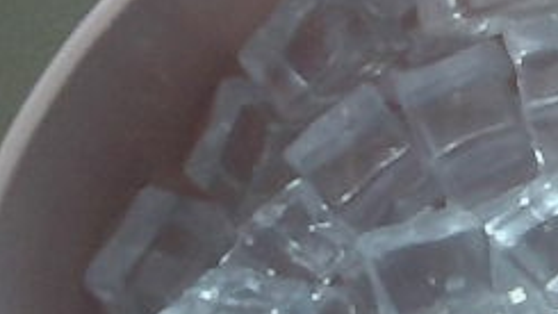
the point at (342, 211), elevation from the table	5.2 cm
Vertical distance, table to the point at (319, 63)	5.0 cm
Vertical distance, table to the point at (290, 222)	5.2 cm
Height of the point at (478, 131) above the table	5.5 cm
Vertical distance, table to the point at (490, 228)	5.6 cm
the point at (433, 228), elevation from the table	5.5 cm
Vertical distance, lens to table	25.8 cm
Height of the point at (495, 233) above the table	5.6 cm
